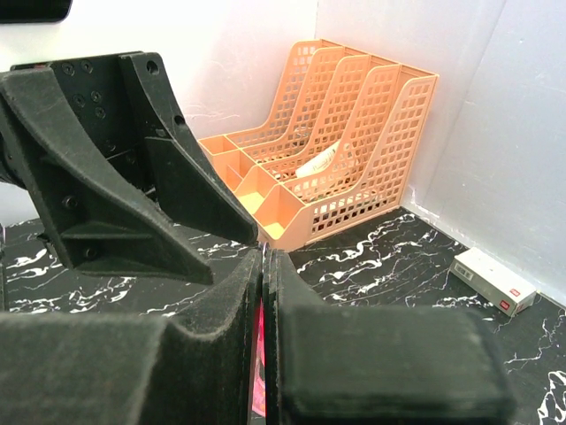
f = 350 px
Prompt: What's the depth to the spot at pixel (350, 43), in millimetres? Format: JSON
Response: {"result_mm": 777}

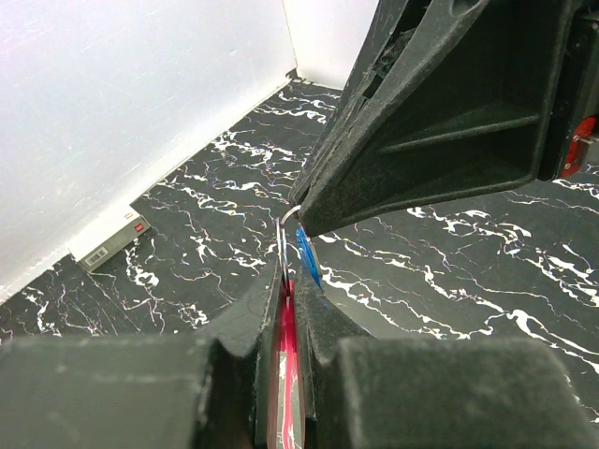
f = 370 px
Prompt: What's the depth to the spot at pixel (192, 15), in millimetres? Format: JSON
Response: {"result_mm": 659}

